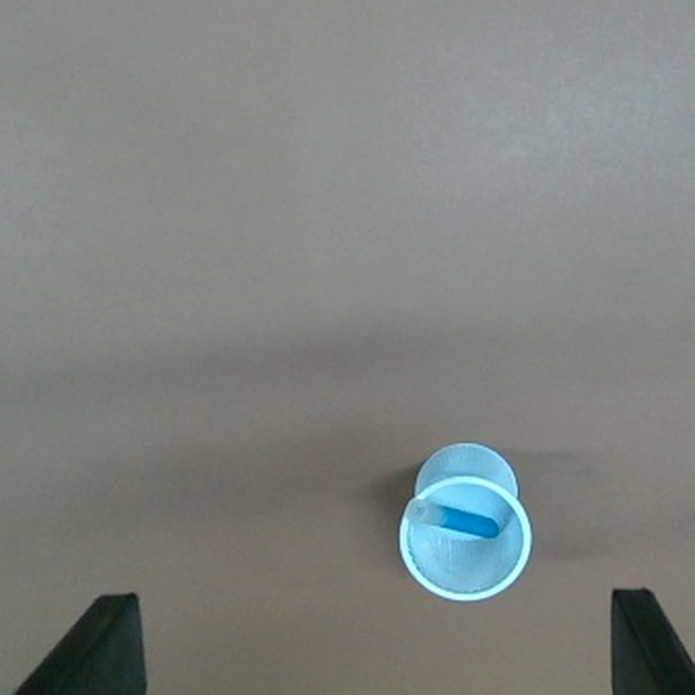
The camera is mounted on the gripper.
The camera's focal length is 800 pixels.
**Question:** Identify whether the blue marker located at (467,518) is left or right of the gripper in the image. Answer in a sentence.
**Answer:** Horizontally, the blue marker located at (467,518) is offset from the gripper to the right.

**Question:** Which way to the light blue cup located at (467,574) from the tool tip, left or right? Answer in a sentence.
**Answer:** In this image, the light blue cup located at (467,574) sits on the gripper's right.

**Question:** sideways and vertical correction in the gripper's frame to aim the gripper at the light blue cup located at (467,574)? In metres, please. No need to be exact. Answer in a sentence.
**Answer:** The sideways and vertical offset from the gripper's axis to the light blue cup located at (467,574) is 0.04 m to the right and 0.18 m down.

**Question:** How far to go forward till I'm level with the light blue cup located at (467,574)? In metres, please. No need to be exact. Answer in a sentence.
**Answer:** The light blue cup located at (467,574) lies ahead of the gripper tips, along the gripper axis, by 0.40 m.

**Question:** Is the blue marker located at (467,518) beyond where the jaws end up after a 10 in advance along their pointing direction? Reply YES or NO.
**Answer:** YES

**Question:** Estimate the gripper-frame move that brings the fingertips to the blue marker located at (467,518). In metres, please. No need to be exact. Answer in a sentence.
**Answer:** In the end effector's own frame, reaching the blue marker located at (467,518) takes a move of 0.04 m to the right, 0.14 m down and 0.42 m forward.

